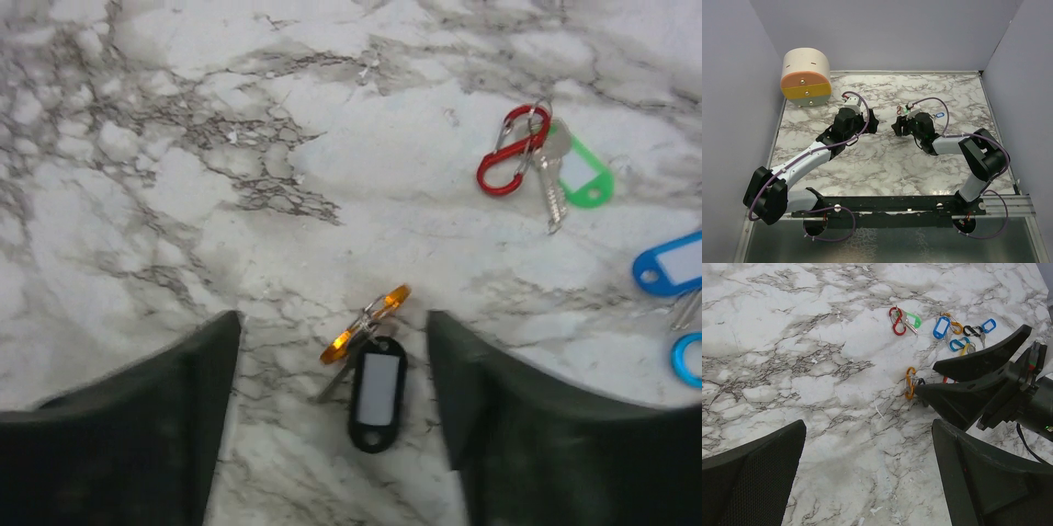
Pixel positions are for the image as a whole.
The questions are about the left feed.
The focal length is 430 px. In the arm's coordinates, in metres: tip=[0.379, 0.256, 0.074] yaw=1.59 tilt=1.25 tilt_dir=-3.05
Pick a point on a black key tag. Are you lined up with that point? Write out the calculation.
Black key tag: at (375, 395)
Going straight down, the gripper lands at: (362, 343)
Gap right in the image ≈ 0.007 m
Gap up in the image ≈ -0.022 m
Image right, in the arm's axes = (cos(yaw), sin(yaw)) = (cos(1.59), sin(1.59)) = (-0.019, 1.000)
Image up, in the arm's axes = (-sin(yaw), cos(yaw)) = (-1.000, -0.019)
Move = gap right × image right + gap up × image up = 0.007 × (-0.019, 1.000) + (-0.022) × (-1.000, -0.019) = (0.022, 0.007) m
New position = tip + move = (0.379, 0.256) + (0.022, 0.007) = (0.401, 0.263) m
Distance to move = √(0.022² + 0.007²) = 0.023 m
Lined up (within 0.02 m)? 0.023 ≥ 0.02, so no
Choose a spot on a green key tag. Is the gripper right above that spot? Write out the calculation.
Green key tag: at (587, 175)
Going straight down, the gripper lands at: (362, 343)
Gap right in the image ≈ 0.110 m
Gap up in the image ≈ 0.074 m
Image right, in the arm's axes = (cos(yaw), sin(yaw)) = (cos(1.59), sin(1.59)) = (-0.019, 1.000)
Image up, in the arm's axes = (-sin(yaw), cos(yaw)) = (-1.000, -0.019)
Move = gap right × image right + gap up × image up = 0.110 × (-0.019, 1.000) + 0.074 × (-1.000, -0.019) = (-0.076, 0.109) m
New position = tip + move = (0.379, 0.256) + (-0.076, 0.109) = (0.303, 0.365) m
Distance to move = √((-0.076)² + 0.109²) = 0.133 m
Lined up (within 0.02 m)? 0.133 ≥ 0.02, so no
